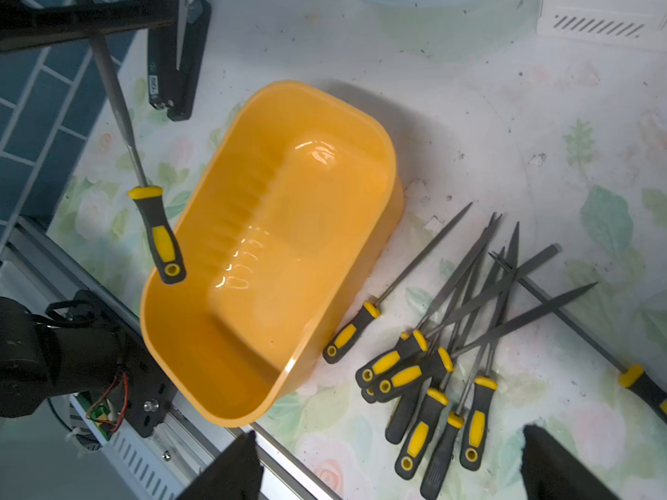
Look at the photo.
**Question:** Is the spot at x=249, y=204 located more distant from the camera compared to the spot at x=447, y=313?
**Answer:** Yes

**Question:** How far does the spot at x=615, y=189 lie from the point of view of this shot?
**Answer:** 0.206 meters

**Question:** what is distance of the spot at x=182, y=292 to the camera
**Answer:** 0.322 meters

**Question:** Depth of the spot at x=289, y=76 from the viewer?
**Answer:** 0.369 meters

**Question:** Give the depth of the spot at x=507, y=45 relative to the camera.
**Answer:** 0.263 meters

